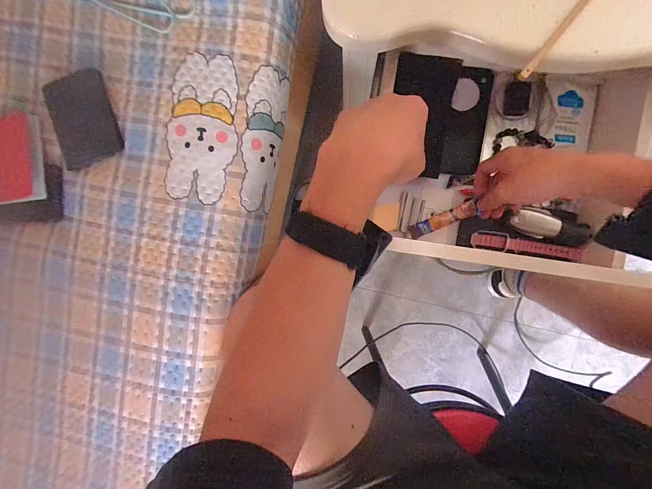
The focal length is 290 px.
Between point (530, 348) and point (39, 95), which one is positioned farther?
point (530, 348)

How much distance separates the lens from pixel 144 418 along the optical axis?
1.234 feet

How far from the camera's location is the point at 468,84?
442mm

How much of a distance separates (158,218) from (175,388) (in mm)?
221

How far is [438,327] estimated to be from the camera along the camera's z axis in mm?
804

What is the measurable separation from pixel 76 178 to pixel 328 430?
423mm

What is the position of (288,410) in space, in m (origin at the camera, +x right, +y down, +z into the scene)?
(-0.026, 0.115, 0.197)

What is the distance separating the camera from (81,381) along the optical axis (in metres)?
0.386

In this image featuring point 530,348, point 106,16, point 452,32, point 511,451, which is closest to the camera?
point 452,32

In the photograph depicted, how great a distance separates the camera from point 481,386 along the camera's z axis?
2.567ft

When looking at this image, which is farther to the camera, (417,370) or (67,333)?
(417,370)

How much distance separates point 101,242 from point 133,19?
274 mm

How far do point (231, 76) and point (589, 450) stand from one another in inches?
25.36

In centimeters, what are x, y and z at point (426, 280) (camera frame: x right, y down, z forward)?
(28.1, 10.2, 79.7)

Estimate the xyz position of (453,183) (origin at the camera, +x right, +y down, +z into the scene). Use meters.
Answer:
(0.202, -0.096, 0.453)

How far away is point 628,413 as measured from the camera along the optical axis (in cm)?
33.2

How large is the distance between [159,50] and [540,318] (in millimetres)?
1006

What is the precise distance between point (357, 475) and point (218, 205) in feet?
1.092

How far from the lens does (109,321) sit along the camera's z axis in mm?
372

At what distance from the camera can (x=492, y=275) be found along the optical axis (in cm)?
74.7

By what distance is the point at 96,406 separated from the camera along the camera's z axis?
0.386 metres

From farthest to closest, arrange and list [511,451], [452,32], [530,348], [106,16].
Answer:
1. [530,348]
2. [511,451]
3. [106,16]
4. [452,32]

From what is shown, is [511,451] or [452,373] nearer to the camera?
[511,451]
